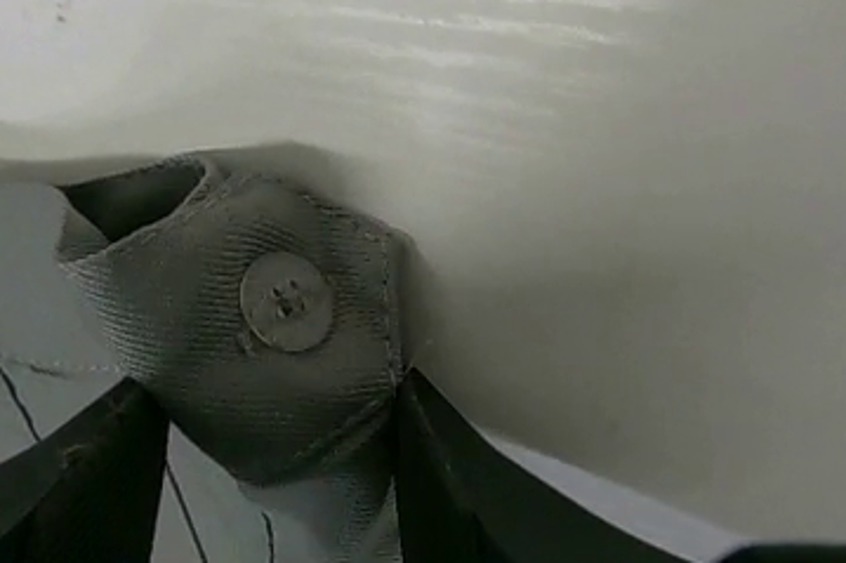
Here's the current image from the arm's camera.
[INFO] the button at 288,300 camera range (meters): 0.14
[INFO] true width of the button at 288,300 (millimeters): 13
